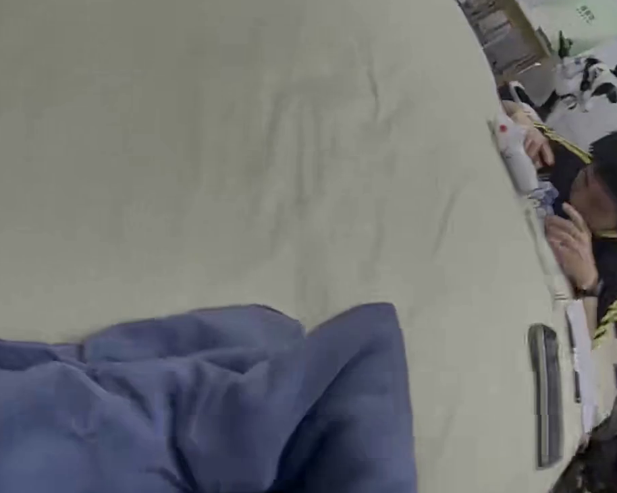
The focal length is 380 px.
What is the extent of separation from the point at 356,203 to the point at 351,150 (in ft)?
0.135

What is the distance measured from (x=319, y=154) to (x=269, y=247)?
0.077 m

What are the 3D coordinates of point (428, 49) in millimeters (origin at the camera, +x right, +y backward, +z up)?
(158, -471, 273)

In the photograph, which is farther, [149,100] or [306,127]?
[306,127]

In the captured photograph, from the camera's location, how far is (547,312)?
441 millimetres

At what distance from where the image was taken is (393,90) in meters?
0.331

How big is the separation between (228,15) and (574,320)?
623 mm

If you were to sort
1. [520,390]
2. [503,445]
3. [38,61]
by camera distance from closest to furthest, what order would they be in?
1. [38,61]
2. [503,445]
3. [520,390]

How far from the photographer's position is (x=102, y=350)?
0.110m

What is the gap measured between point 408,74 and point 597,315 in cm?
68.4

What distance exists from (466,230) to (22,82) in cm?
33.4

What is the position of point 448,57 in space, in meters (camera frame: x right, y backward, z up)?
(0.208, -0.531, 0.298)

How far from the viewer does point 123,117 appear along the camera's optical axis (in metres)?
0.149

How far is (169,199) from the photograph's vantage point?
0.494 ft

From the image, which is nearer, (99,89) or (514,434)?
(99,89)

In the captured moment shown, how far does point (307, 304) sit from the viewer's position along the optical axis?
0.593ft

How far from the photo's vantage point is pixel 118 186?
13.8cm

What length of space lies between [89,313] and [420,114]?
33.2 centimetres

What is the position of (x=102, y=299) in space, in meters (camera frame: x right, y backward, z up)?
(-0.071, -0.120, -0.016)

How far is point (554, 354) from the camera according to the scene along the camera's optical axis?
0.389m

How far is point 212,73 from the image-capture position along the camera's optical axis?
0.192m

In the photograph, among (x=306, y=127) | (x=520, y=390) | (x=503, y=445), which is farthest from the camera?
(x=520, y=390)

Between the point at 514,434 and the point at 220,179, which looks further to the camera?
the point at 514,434
